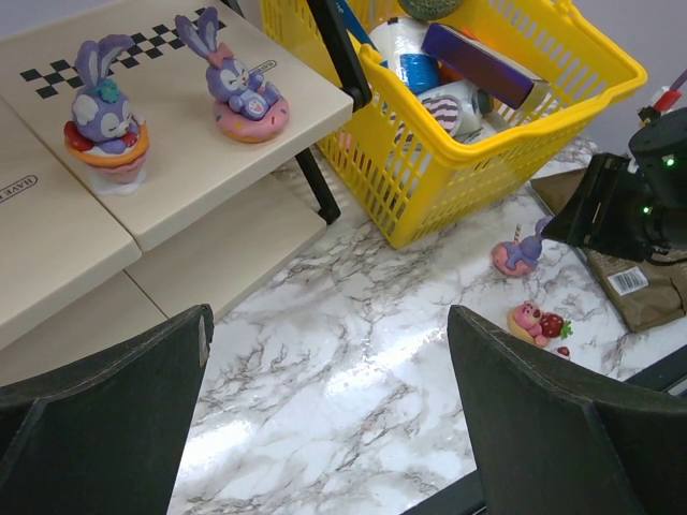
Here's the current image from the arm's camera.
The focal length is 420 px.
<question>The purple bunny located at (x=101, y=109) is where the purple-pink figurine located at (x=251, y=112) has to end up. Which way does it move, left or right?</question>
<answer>Left</answer>
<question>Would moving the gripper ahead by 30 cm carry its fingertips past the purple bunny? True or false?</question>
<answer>True</answer>
